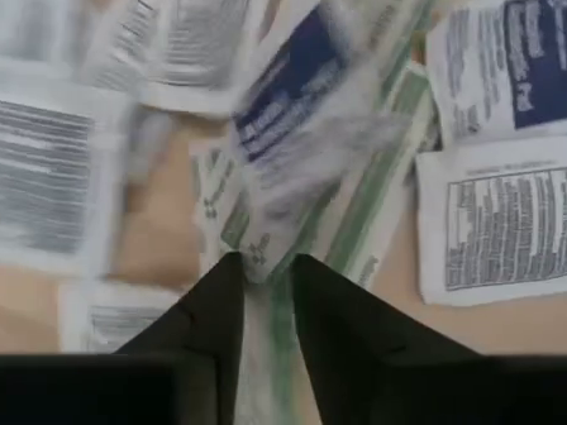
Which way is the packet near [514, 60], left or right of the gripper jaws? Right
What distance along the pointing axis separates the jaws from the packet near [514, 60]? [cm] 2.7 centimetres
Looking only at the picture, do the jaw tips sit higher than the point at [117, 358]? Yes
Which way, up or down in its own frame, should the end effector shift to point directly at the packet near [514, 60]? Up
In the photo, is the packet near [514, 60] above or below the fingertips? Above
